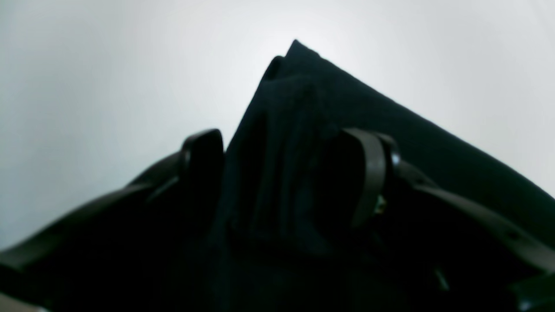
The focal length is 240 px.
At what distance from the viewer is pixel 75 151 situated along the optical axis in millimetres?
127

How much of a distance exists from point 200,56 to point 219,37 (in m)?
0.016

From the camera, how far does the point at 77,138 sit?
127mm

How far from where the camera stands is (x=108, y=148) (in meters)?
0.129

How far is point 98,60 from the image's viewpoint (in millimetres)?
133

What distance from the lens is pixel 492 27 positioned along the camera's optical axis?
16.9 cm

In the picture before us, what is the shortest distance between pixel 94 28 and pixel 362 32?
16.4 cm

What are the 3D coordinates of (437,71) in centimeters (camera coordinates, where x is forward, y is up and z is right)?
(16.0, 6.0, 10.6)

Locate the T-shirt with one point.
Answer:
[390,126]

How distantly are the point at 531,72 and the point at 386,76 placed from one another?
4.59 inches

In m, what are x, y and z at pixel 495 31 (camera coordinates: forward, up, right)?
(0.169, 0.093, 0.156)

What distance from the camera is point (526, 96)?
6.59 inches

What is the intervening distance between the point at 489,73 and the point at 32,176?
292mm

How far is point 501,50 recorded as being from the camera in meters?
0.169

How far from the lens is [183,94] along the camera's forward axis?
0.137m
